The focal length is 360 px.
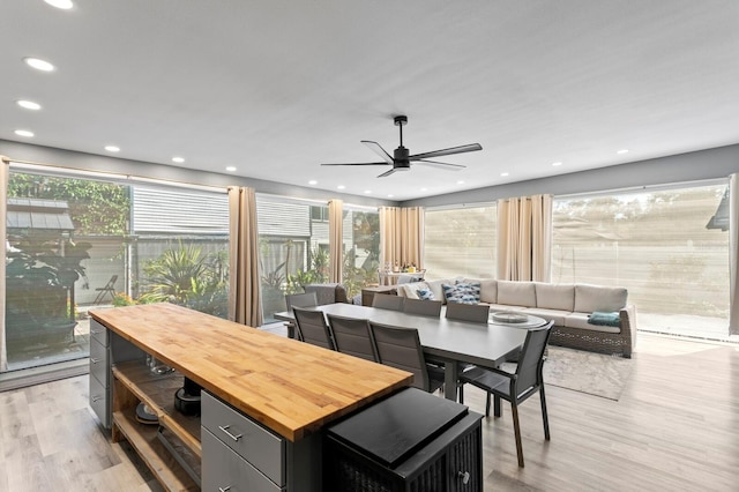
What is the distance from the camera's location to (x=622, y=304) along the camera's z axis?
491 centimetres

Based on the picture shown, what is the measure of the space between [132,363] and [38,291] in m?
2.80

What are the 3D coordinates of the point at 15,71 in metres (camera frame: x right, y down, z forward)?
(-2.35, -1.16, 2.39)

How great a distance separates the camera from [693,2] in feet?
5.94

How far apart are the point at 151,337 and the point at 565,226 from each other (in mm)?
6418

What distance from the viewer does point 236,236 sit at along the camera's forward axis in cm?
584

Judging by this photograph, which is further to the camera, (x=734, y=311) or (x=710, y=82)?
(x=734, y=311)

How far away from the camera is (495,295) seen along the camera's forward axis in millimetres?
6293

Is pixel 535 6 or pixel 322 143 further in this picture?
pixel 322 143

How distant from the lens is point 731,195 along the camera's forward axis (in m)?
4.56

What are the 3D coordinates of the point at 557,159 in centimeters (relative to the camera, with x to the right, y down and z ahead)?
(265, -122, 509)

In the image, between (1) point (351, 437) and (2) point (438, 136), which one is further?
(2) point (438, 136)

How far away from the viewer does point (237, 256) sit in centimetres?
585

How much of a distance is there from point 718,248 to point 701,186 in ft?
2.89

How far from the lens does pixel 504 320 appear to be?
305 centimetres

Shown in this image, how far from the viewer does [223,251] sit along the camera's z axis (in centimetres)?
589

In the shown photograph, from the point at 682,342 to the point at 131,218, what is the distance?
7829 millimetres

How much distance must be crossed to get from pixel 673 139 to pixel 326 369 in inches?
193

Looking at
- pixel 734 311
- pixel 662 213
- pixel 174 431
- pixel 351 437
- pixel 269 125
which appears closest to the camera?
pixel 351 437

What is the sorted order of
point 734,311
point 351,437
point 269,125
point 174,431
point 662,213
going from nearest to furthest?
point 351,437
point 174,431
point 269,125
point 734,311
point 662,213

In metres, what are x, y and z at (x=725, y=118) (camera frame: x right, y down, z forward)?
(3.47, -1.24, 3.51)

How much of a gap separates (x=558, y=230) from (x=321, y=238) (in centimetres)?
447

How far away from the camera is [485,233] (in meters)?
7.59
